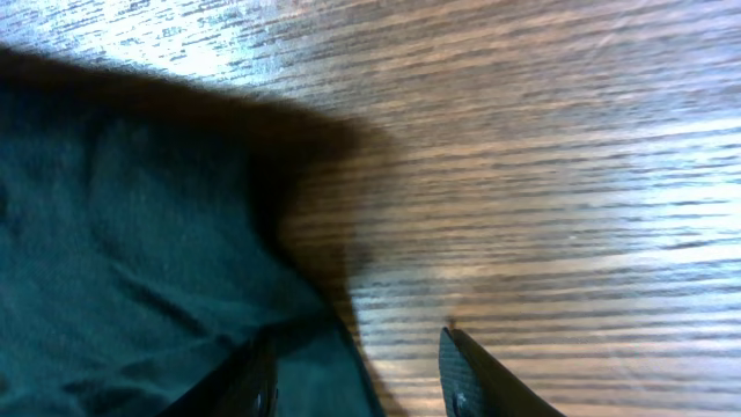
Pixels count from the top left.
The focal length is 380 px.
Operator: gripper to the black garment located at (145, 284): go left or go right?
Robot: The answer is left.
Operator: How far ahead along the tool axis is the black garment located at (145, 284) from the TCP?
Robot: Estimated 1.1 cm.
